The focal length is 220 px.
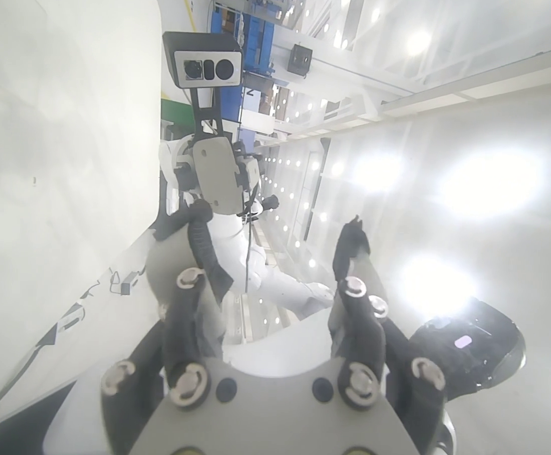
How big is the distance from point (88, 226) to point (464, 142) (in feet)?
11.76

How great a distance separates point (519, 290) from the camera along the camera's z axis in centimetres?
198.2

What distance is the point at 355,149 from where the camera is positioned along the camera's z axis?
491.3cm

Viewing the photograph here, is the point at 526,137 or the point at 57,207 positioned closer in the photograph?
the point at 57,207

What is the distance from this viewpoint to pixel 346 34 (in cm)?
510.6

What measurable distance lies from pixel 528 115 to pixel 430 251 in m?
1.63

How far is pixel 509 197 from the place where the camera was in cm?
198.3

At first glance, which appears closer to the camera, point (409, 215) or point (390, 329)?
point (390, 329)

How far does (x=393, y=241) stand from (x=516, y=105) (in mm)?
2009

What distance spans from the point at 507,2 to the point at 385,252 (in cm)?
322.6

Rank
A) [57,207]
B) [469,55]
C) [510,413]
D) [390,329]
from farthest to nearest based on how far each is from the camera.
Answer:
[469,55], [510,413], [57,207], [390,329]

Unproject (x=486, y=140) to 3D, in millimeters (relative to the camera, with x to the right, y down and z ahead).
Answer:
(2326, -950, 2417)

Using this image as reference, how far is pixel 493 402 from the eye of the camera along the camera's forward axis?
2.18m

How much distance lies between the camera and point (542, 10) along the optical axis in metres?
2.13

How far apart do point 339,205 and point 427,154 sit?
219.0 cm

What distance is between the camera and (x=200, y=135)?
0.816ft

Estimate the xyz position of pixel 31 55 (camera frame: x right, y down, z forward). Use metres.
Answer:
(-0.246, -0.173, 0.235)

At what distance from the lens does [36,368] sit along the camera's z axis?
1109 mm

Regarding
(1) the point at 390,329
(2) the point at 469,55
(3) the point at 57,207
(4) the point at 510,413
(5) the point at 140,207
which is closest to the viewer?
(1) the point at 390,329

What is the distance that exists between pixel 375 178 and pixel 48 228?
14.199ft

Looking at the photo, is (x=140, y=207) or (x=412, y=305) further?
(x=412, y=305)

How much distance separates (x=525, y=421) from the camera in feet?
6.20

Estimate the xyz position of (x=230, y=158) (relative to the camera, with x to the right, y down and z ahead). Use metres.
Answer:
(-0.043, -0.066, 0.217)
